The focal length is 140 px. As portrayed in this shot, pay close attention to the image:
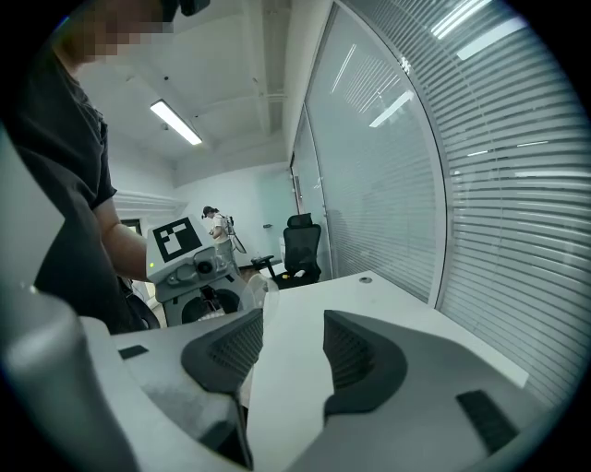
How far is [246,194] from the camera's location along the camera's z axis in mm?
3043

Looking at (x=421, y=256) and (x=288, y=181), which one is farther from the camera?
(x=288, y=181)

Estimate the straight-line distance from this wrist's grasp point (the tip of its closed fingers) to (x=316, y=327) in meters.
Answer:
0.390

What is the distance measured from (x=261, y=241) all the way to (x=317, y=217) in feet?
6.261

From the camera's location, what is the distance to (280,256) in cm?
329.6

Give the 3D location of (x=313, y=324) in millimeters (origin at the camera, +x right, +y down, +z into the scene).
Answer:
(60, 286, 426)

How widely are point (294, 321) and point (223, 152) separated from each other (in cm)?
384.1

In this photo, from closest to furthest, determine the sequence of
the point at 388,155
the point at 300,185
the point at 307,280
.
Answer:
the point at 388,155 < the point at 307,280 < the point at 300,185

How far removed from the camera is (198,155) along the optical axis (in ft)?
9.076

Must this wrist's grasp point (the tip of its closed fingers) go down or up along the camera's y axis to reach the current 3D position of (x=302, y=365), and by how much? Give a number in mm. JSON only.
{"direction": "down", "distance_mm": 263}

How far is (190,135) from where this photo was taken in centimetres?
162.8

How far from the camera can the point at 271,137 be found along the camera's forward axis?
2959 millimetres

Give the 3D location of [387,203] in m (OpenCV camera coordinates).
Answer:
(0.404, -0.163, 0.541)

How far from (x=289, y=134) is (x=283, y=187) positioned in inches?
46.93

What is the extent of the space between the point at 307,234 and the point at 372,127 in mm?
1212

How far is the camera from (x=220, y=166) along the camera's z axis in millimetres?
2887

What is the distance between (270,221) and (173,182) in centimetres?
277.3

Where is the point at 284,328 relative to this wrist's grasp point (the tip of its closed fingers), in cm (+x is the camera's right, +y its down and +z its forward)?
(-3.0, 24.8, 32.1)

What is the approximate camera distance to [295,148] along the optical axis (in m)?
2.156

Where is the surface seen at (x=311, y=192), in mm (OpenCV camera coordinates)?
(198, -600, 1681)

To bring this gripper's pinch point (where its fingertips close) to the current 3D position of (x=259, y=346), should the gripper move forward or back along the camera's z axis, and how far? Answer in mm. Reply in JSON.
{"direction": "back", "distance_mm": 21}

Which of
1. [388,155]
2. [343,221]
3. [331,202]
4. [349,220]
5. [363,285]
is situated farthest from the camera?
[331,202]

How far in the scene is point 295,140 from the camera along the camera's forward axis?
1.959 meters

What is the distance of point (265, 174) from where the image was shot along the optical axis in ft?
9.988

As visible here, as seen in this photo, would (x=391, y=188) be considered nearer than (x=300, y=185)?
Yes

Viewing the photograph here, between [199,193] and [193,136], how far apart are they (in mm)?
1497

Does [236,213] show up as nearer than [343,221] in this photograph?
No
